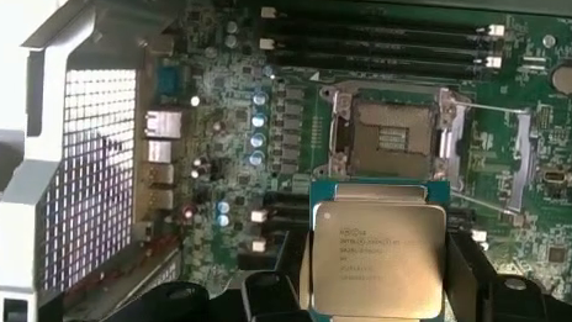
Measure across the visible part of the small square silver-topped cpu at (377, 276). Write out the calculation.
True span ≈ 3.3 cm
Endpoints: (376, 316), (380, 204)
Apparent span = √((380 - 376)² + (316 - 204)²) = 112 px
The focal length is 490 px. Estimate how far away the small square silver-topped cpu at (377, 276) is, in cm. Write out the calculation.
Distance from the camera = focal length × true span / apparent span = 490 × 3.3 / 112 = 14.4 cm
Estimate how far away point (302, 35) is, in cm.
33.1
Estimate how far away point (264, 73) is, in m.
0.332
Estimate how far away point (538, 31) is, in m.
0.330
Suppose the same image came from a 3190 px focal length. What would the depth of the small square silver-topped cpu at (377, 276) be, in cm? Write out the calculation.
Distance from the camera = focal length × true span / apparent span = 3190 × 3.3 / 112 = 94.0 cm
